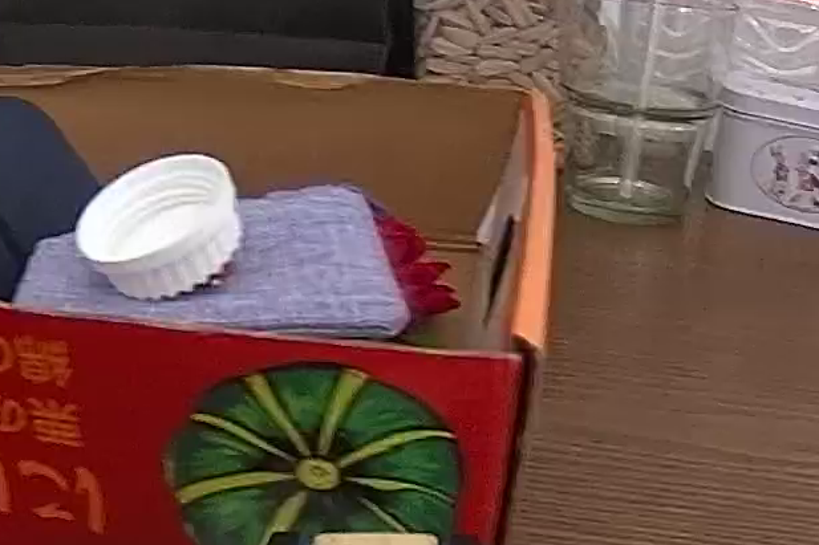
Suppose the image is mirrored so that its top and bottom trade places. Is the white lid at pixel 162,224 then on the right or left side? left
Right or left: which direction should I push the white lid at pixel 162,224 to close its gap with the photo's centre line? right
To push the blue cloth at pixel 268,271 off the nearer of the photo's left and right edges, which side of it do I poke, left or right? right
